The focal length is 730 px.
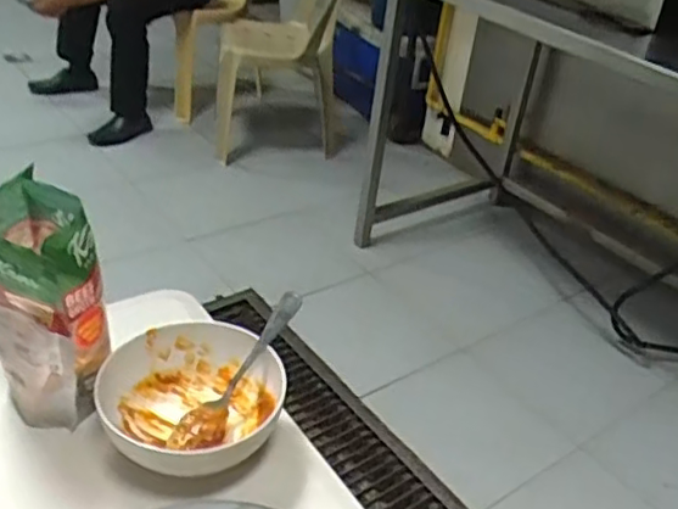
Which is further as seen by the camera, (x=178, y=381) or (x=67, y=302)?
(x=178, y=381)

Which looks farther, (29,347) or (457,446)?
(457,446)

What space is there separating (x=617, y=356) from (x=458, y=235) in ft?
2.619

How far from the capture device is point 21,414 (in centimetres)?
69.7

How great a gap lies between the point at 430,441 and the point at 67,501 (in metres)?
1.593

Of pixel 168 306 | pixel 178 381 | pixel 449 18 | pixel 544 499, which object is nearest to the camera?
pixel 178 381

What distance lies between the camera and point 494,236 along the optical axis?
2715mm

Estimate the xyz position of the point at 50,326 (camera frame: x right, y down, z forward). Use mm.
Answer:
(-241, 60, 623)

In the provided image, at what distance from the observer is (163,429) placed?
0.684m

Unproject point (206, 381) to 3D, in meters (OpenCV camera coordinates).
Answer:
(-0.130, 0.125, 0.728)

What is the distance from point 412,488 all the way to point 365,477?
121 mm

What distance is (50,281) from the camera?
1.924 feet

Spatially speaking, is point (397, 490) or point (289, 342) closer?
point (397, 490)

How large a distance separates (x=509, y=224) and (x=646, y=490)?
113.7 centimetres

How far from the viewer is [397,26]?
278.2 cm

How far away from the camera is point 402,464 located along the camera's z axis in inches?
69.38

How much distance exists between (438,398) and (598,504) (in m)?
0.519

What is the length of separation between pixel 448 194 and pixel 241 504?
227.7 centimetres

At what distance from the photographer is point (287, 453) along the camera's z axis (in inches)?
27.10

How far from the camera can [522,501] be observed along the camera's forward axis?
1689mm

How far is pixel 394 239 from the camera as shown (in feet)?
9.032

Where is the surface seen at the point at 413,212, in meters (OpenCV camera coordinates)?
(0.275, -0.155, 2.705)

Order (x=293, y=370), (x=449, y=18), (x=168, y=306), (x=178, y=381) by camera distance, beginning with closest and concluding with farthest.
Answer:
(x=178, y=381) → (x=168, y=306) → (x=293, y=370) → (x=449, y=18)
